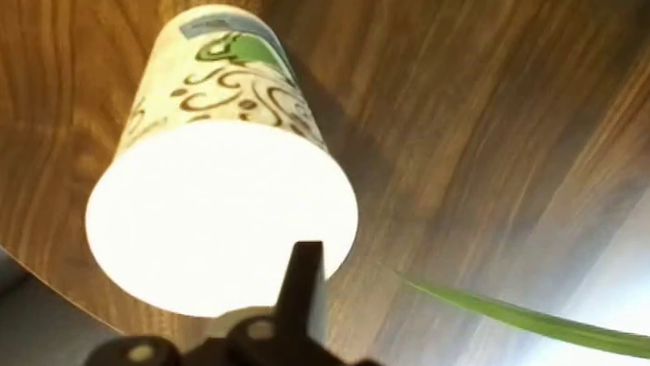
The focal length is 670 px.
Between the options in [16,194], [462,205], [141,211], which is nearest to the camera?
[141,211]

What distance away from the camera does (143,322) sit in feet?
1.367

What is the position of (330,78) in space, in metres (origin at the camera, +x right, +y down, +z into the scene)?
(0.003, -0.050, 0.323)

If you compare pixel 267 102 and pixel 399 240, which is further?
pixel 399 240

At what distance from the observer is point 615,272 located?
45.7cm

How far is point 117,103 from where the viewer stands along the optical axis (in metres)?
0.317

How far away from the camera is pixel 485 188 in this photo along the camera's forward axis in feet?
1.265

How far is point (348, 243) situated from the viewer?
0.232 m

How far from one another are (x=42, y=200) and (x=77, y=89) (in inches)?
2.77

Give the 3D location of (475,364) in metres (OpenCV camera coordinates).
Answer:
(0.116, 0.140, 0.505)

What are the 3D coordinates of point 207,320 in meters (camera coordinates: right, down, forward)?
(-0.074, 0.088, 0.430)

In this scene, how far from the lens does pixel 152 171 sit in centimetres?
20.3

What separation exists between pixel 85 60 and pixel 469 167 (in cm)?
20.5

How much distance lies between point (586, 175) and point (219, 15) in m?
0.237

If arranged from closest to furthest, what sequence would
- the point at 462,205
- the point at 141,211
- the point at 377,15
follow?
the point at 141,211 < the point at 377,15 < the point at 462,205

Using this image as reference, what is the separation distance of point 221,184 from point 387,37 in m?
0.139

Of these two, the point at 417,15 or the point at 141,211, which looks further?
the point at 417,15

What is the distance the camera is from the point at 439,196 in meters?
0.384

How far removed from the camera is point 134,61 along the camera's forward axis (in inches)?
11.99

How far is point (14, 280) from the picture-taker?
4.195ft

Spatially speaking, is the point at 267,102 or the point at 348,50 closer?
the point at 267,102

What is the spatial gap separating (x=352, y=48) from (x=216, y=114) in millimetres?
128

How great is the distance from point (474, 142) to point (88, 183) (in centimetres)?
20.2
